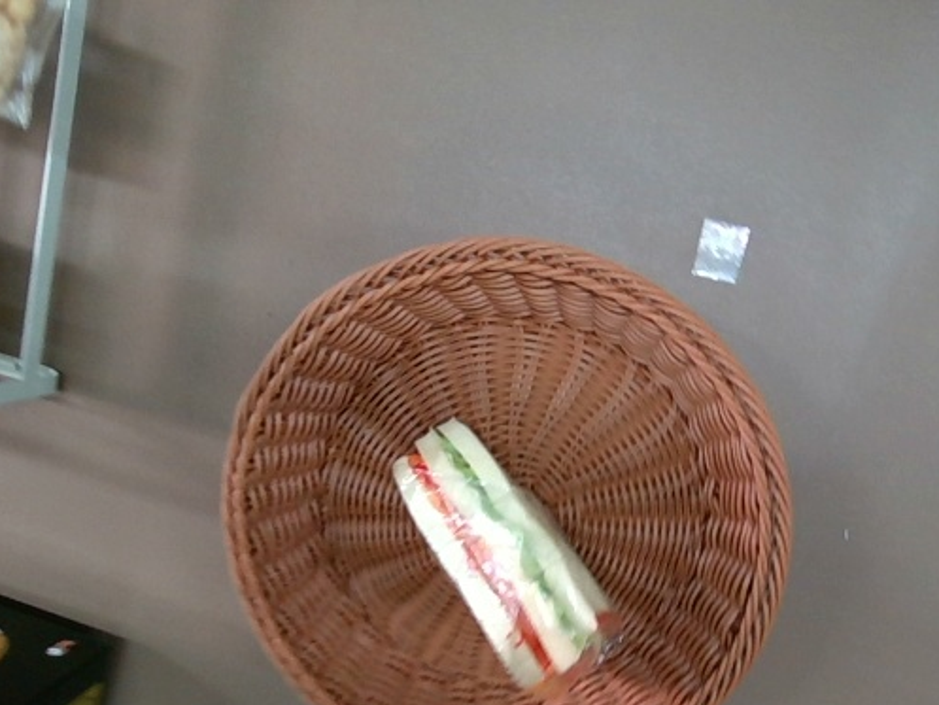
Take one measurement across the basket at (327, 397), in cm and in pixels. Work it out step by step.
Physical span ≈ 29.2 cm
Edges: (223, 512), (790, 512)
Apparent span = 790 - 223 = 567 px
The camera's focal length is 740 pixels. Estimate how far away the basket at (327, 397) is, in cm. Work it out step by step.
Distance from the camera = focal length × physical span / apparent span = 740 × 29.2 / 567 = 38.1 cm
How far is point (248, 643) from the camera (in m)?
0.460
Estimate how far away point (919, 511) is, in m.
0.420
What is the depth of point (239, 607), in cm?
45.5
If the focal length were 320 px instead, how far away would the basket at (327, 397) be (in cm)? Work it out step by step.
Distance from the camera = focal length × physical span / apparent span = 320 × 29.2 / 567 = 16.5 cm
